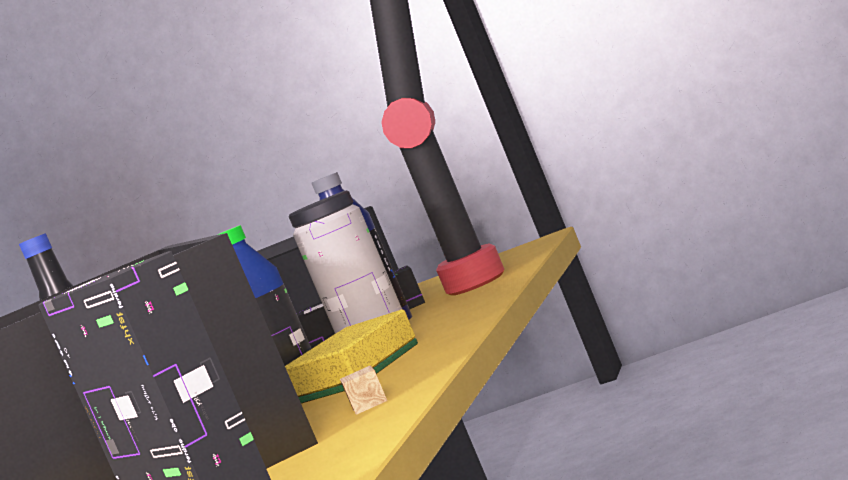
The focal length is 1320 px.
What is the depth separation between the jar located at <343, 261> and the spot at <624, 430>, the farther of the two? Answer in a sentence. Seen from the camera, the spot at <624, 430> lies further off than the jar located at <343, 261> by about 2.11m.
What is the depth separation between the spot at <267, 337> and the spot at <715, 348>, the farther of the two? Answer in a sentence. Seen from the camera, the spot at <715, 348> lies further off than the spot at <267, 337> by about 2.82m.
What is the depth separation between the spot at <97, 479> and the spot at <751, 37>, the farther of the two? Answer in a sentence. Seen from the camera, the spot at <751, 37> lies further off than the spot at <97, 479> by about 2.85m.
